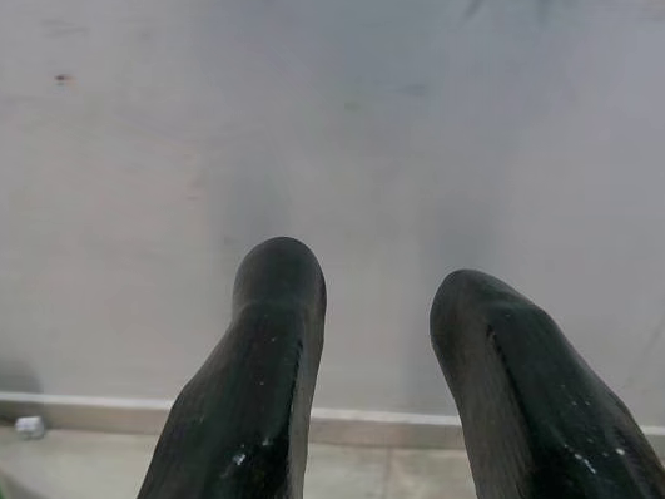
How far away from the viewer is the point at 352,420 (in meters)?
0.914

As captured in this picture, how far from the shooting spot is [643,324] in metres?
0.814

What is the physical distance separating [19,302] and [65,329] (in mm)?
78

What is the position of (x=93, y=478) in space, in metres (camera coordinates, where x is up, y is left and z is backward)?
(-0.384, 0.402, -0.855)

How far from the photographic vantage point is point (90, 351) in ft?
2.722

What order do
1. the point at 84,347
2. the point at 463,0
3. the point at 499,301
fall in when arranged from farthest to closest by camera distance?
the point at 84,347, the point at 463,0, the point at 499,301

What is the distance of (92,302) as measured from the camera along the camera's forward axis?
0.787 m

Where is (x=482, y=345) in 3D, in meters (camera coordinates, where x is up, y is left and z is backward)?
(-0.014, -0.023, -0.075)

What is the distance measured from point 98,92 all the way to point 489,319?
619 millimetres

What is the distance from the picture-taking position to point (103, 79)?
579 millimetres

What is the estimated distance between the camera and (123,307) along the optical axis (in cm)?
78.9

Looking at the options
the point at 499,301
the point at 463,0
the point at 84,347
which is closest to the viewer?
the point at 499,301

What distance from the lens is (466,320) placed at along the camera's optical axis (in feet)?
0.276

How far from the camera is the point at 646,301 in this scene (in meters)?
0.790

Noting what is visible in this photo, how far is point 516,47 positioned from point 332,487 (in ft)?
2.464

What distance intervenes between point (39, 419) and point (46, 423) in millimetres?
17

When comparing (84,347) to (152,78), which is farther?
(84,347)

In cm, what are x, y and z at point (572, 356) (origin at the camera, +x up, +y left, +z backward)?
(-1.5, -3.3, -6.7)

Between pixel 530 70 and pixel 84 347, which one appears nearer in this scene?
pixel 530 70

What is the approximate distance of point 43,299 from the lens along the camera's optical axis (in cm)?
79.1

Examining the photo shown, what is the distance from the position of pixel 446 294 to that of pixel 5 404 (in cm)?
101.2

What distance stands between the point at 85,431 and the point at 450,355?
99.5cm

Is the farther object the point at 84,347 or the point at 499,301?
the point at 84,347
